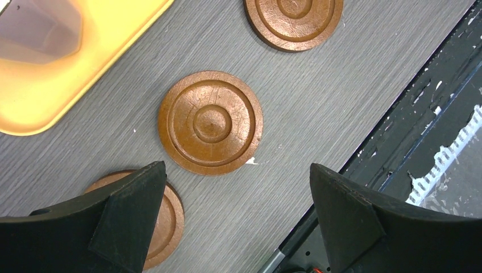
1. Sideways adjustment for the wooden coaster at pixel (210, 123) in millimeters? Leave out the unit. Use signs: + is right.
-30
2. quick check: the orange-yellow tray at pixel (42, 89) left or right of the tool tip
left
